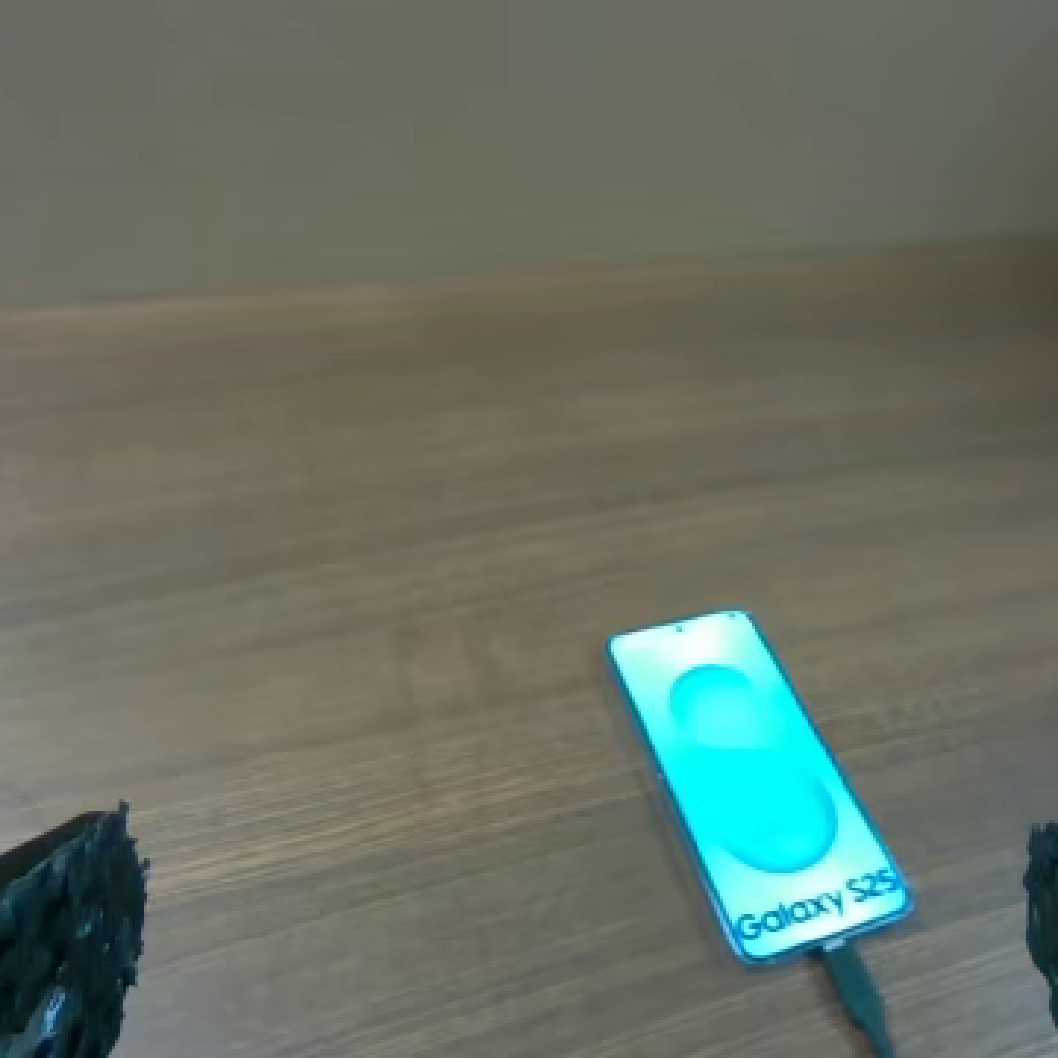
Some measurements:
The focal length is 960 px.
[request] To centre the phone in the photo, should the phone be slid right or left, as seen from the camera?
[reply] left
[request] Sliding the camera sideways to centre the phone, which way should it move, left or right?
[reply] right
